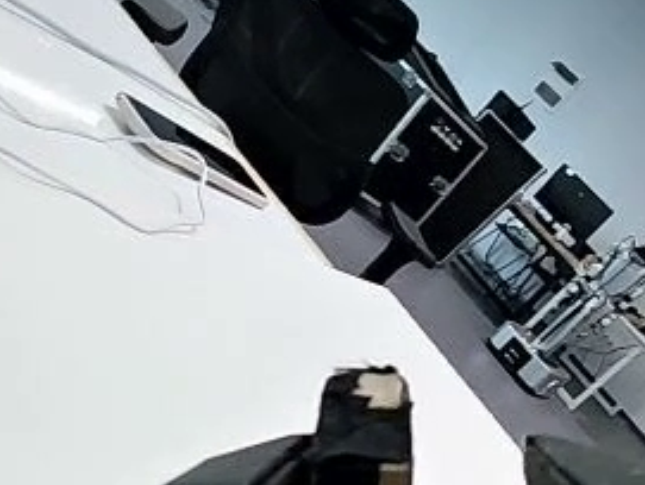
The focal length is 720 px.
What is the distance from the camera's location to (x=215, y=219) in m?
0.671

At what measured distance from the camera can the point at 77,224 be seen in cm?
49.6

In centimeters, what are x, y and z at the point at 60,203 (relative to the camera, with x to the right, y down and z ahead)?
(-16.5, -2.1, 50.4)

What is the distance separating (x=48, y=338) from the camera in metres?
0.376

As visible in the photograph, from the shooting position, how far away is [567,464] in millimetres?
75

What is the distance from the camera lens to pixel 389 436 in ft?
0.280

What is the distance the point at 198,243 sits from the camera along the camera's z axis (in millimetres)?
603

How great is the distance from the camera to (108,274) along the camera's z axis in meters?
0.469

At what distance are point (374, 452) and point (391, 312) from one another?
0.729 m

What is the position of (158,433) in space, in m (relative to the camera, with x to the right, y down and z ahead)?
(-0.084, 0.097, 0.367)

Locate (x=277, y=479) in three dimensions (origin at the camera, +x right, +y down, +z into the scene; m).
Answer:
(-0.005, 0.026, 0.079)

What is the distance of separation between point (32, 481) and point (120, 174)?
0.354 metres

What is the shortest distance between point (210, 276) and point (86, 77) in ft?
0.926

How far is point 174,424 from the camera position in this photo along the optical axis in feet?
1.254

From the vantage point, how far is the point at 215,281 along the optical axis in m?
0.564
